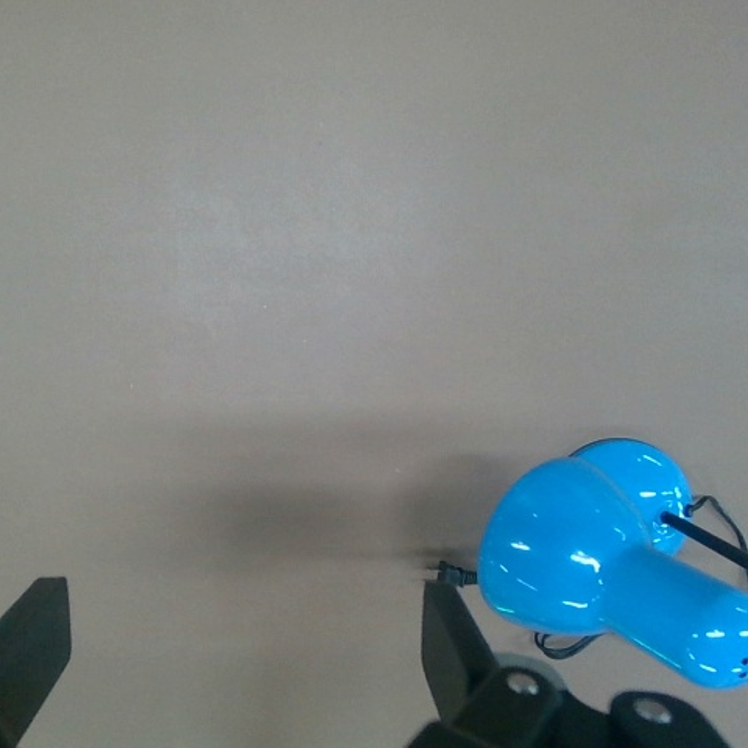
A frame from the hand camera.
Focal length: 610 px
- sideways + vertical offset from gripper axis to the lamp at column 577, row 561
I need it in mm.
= right 178 and down 69
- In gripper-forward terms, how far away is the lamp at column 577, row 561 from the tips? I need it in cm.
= 17.5
